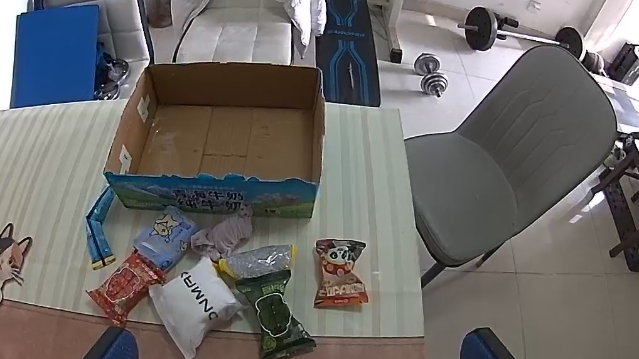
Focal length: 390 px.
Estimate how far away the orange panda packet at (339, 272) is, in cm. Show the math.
Actual size ≈ 10.0 cm
Endpoints: (337, 239), (341, 305)
Size in pixels = sqrt((341 - 337)^2 + (305 - 239)^2) = 66 px
Depth = focal length * actual size / size in pixels = 390 * 10.0 / 66 = 59.1 cm
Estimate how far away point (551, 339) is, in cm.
124.8
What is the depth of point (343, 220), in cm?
64.0
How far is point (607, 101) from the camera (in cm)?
68.6
